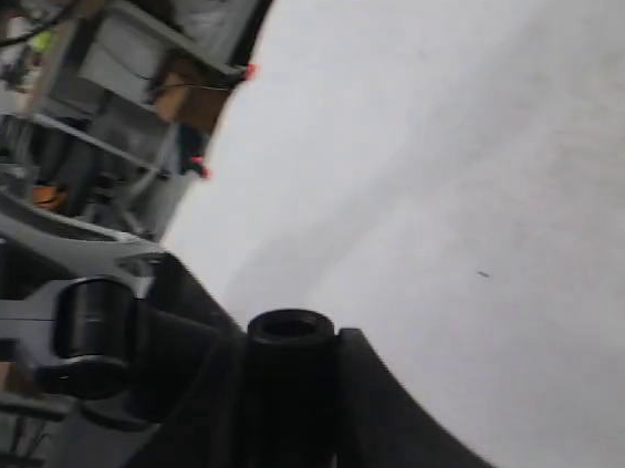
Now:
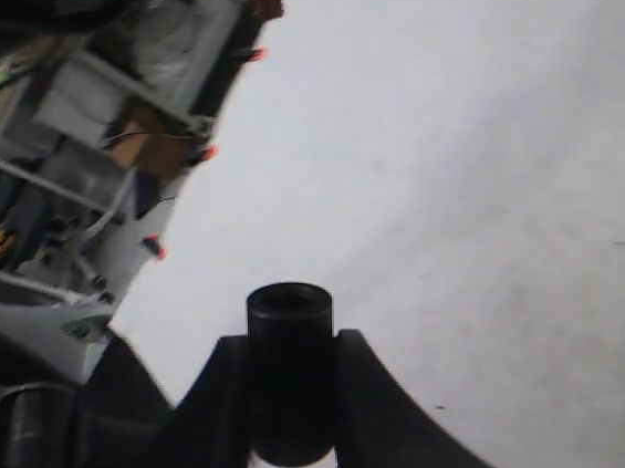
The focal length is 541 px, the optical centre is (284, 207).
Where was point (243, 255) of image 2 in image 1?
[261, 147]
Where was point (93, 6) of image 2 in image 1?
moved
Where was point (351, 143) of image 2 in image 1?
[357, 18]
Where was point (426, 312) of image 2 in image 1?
[437, 159]
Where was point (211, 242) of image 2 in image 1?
[230, 143]
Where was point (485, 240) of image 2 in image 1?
[492, 80]
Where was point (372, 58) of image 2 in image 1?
out of view
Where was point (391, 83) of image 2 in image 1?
out of view
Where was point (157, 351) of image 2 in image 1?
[188, 249]
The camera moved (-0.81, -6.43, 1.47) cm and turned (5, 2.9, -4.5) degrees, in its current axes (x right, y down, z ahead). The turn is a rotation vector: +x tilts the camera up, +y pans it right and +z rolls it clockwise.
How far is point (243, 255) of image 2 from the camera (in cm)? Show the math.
Same point in image 1: (261, 147)
Lens distortion: small
With the camera's turn undone = (261, 147) rotated by (-5, -2.9, 4.5) degrees = (237, 192)
Disparity in y = 192 - 255 = -63 px
Pixels from centre = 192 - 207 = -15 px
Depth = (focal length * move down - pixels from centre * move ahead) / disparity = (541 * (-6.43) - (-15) * 1.47) / (-63) = (-3478.63 - (-22.05)) / (-63) = -3456.58 / (-63) = 54.9 cm
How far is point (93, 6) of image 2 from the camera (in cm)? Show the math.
Same point in image 1: it moved, so can't triangulate
Depth by eye ~ 17.4 cm
